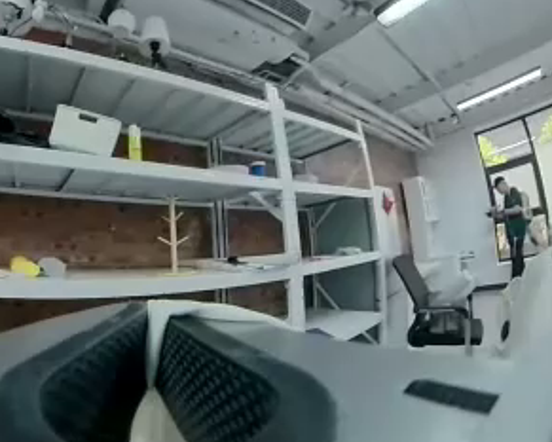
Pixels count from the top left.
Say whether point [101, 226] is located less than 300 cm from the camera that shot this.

yes

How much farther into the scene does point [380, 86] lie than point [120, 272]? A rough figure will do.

232 cm

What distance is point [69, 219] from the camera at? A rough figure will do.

118 cm

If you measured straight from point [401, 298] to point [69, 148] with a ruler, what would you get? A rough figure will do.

253 cm

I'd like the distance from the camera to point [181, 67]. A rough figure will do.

184 cm

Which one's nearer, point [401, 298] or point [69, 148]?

point [69, 148]

